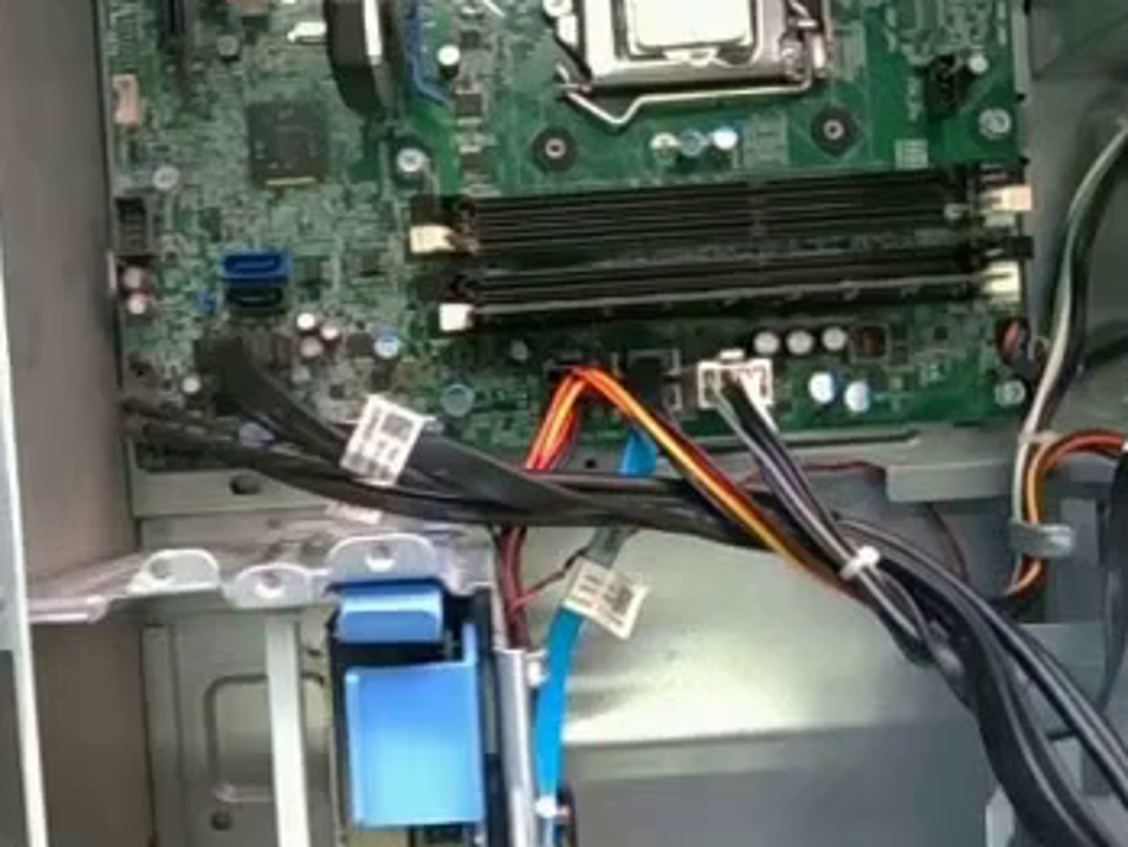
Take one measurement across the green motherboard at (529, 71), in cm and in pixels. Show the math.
Physical size ≈ 24.6 cm
Edge pixels: (108, 71), (1013, 71)
Size in the image = 1013 − 108 = 905 px
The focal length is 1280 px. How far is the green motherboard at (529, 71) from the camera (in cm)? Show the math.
Distance = focal length × physical size ÷ size in the image = 1280 × 24.6 ÷ 905 = 34.8 cm
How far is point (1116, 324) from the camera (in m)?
0.35
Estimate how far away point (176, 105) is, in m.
0.35
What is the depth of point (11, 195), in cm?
27.3
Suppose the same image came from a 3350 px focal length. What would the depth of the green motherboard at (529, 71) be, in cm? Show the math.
Distance = focal length × physical size ÷ size in the image = 3350 × 24.6 ÷ 905 = 91.1 cm
